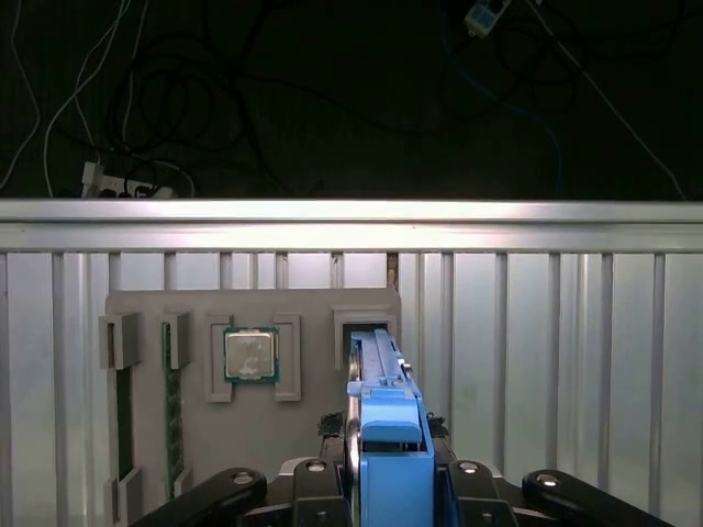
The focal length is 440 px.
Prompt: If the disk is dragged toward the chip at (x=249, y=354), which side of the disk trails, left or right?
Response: right

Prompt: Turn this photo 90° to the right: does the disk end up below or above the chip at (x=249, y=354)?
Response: below

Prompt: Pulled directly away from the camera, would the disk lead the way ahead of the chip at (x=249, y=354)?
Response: no

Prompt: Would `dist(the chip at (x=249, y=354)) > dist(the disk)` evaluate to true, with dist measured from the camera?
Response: yes

